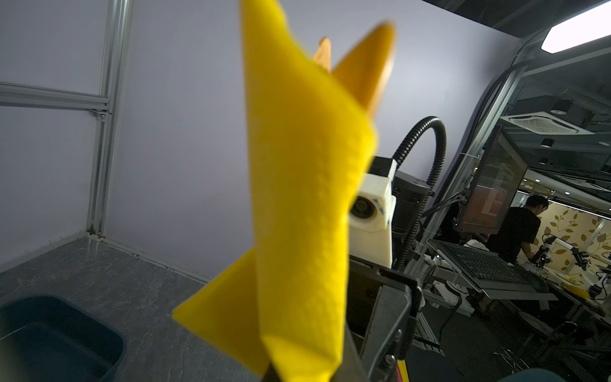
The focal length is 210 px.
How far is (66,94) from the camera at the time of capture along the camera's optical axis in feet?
1.724

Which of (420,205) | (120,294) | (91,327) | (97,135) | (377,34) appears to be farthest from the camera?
(97,135)

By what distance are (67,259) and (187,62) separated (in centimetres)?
60.8

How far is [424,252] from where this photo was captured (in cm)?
66.5

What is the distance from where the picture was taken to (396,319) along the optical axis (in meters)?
0.135

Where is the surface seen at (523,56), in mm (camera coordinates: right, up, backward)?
(534, 306, -532)

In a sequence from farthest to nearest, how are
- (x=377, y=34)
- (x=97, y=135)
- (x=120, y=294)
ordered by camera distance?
(x=97, y=135), (x=120, y=294), (x=377, y=34)

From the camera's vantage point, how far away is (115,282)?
0.579 m

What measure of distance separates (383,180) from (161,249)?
2.775 ft

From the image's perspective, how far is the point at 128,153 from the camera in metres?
0.679

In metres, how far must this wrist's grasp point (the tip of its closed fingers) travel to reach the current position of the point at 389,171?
0.092

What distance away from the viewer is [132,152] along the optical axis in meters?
0.677

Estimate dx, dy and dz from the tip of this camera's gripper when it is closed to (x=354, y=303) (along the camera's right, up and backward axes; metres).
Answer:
(0.037, -0.036, -0.078)

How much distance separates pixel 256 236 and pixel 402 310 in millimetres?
123

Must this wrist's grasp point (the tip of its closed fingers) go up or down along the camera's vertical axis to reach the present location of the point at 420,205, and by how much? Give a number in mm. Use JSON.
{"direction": "up", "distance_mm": 34}

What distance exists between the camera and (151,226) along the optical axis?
72.6cm

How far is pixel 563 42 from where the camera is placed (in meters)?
0.427

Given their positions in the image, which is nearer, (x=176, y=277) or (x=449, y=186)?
(x=449, y=186)

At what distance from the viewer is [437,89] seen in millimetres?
586

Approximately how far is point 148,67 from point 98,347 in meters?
0.651

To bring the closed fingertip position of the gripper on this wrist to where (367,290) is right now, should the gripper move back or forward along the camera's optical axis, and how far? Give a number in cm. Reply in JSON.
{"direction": "forward", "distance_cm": 7.0}

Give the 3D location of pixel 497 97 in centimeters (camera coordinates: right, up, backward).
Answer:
(49.1, 22.0, -56.0)

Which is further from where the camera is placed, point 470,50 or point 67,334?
point 470,50

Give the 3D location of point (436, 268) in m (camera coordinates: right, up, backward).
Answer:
(0.406, -0.240, -0.685)

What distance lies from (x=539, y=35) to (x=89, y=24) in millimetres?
1075

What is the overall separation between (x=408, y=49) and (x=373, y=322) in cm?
64.7
